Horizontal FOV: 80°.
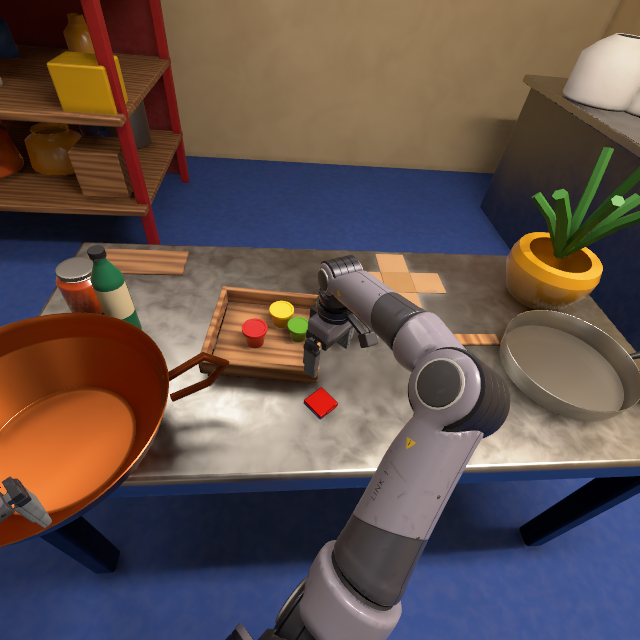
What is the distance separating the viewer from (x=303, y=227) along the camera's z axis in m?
2.872

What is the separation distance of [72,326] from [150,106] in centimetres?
261.4

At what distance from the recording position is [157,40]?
8.124 feet

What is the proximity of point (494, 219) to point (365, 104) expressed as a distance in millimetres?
1497

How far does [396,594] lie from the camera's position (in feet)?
1.223

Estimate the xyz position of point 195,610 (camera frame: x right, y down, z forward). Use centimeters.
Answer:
(-40.6, 94.8, 124.2)

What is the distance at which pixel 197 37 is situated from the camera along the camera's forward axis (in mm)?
2905

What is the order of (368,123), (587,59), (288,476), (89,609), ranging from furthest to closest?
(368,123) > (587,59) > (89,609) > (288,476)

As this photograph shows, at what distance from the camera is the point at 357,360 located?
3.287 ft

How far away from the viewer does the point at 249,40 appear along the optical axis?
294.2 cm

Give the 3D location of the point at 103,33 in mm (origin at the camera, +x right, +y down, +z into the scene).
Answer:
(-916, -1213, 1610)

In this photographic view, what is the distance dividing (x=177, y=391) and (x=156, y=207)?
2.487 metres

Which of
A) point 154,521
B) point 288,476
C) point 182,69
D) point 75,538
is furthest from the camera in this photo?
point 182,69

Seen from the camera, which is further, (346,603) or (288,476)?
(288,476)

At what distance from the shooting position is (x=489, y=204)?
318.1 cm

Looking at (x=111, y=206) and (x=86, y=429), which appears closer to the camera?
(x=86, y=429)

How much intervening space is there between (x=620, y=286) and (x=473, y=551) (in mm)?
1522

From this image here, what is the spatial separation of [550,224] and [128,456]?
124.4 centimetres

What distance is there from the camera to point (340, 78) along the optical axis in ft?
10.406

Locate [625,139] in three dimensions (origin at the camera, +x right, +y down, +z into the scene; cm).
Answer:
(151.6, -89.6, 188.8)

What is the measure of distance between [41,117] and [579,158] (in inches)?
112.29

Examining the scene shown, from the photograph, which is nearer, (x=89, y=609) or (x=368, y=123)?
(x=89, y=609)

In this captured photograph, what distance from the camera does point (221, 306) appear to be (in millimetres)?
1017
